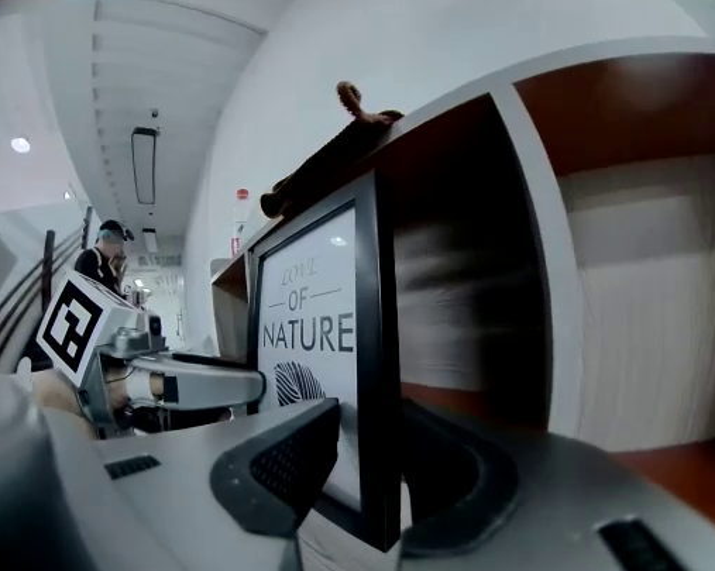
Input: Is it pixel (312, 231) or pixel (549, 192) that's farther from the camera? Reply in plain English.
Output: Of pixel (312, 231) and pixel (549, 192), the camera is farther from pixel (312, 231).
Input: distance camera pixel (229, 317)
In millimetres, please. Roughly is fine. Reply in plain English.
Output: Measured from the camera, pixel (229, 317) is 519 mm away.
Input: Could you tell me how far apart pixel (466, 121) and pixel (549, 192) really are (millimetres)? Roughly is fine. Reply in plain English.
Output: The estimated distance from pixel (549, 192) to pixel (466, 121) is 63 mm.
Input: depth of pixel (215, 405) relative to pixel (540, 213), how much more
In millimetres, please. Roughly is fine. Reply in plain English.
Output: Pixel (215, 405) is farther from the camera than pixel (540, 213) by 60 mm.
Input: Is pixel (442, 114) nearer than 200 mm to the camera or not?
Output: yes
Input: Measure the straight-line distance from pixel (312, 231) to pixel (229, 317). In millimetres, please. Roughly is fine. Reply in plain English.
Output: The distance separating pixel (312, 231) and pixel (229, 317) is roughly 508 mm.
Input: Depth reading at pixel (466, 121) (millimetres)? Roughly is fine. Reply in plain English.
Output: The range from the camera to pixel (466, 121) is 94 mm.
